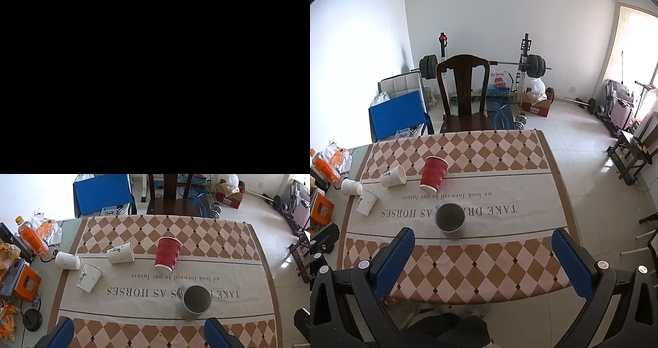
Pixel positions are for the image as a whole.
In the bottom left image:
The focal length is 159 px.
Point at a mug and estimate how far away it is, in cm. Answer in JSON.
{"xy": [196, 302], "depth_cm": 45.7}
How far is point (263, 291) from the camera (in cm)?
48.8
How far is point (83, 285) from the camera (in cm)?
50.5
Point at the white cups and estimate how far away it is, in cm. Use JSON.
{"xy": [120, 256], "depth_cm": 55.2}
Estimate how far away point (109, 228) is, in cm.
69.5
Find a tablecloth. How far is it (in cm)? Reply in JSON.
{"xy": [162, 342], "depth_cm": 44.5}
